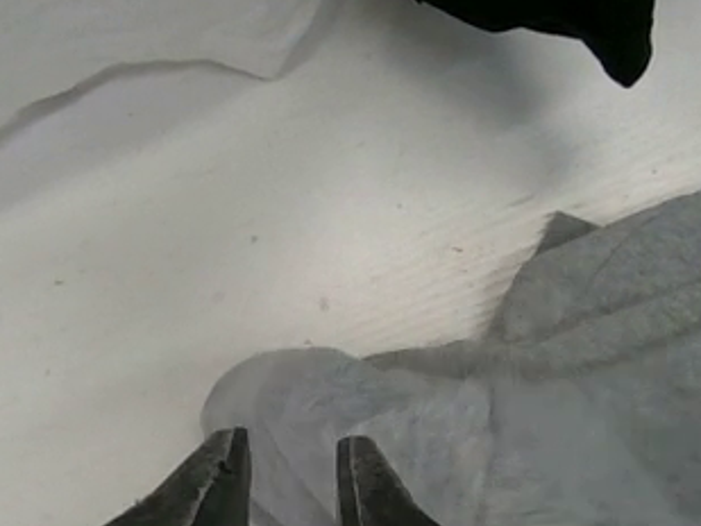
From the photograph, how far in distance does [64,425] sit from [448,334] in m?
0.18

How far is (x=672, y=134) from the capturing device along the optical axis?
16.69 inches

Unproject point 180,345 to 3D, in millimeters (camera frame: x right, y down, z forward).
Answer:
(-80, 39, 414)

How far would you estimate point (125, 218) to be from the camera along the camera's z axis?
1.406ft

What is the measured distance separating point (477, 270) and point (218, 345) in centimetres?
12.5

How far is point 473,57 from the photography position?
43.7cm

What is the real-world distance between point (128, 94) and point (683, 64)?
26.5cm

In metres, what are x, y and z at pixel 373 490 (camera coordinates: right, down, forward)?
(0.003, 0.029, 0.112)

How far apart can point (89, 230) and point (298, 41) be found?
13.3 centimetres

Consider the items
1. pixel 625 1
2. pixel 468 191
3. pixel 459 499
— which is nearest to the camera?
pixel 625 1

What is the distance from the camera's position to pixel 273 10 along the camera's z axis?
1.302 ft

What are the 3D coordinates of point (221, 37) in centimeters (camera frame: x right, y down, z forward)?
(-5.8, -9.9, 40.5)

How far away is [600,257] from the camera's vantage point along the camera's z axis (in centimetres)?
39.0

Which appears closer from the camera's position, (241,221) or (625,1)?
(625,1)

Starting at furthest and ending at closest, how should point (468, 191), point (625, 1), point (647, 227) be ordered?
point (468, 191), point (647, 227), point (625, 1)

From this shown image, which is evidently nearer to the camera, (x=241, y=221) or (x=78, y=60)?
(x=78, y=60)

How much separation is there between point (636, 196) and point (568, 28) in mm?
106

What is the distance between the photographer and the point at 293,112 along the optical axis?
43.5 cm

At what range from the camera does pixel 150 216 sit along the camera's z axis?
1.405 ft

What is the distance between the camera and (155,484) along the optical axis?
40.1 cm

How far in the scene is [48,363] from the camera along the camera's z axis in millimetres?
415

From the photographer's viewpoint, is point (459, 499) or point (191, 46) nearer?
point (459, 499)

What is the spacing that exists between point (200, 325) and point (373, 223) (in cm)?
9.4
